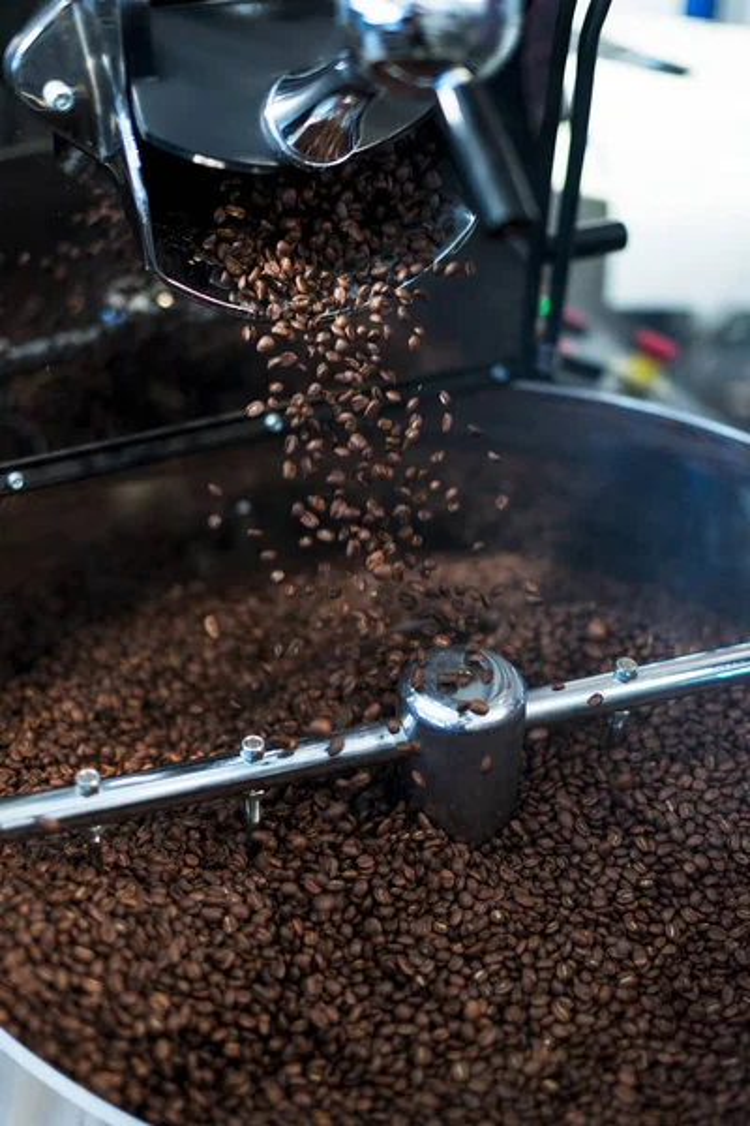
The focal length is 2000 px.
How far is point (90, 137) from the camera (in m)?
0.93
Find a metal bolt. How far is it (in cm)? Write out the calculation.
Location: (90, 791)
Opposite edges: (87, 768), (100, 869)
Apparent size = √((100 - 87)² + (869 - 768)²) = 102 px
Actual size ≈ 4.7 cm
Depth = focal length × actual size / apparent size = 2000 × 4.7 / 102 = 92.2 cm
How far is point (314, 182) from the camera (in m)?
0.99
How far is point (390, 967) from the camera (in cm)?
98.0
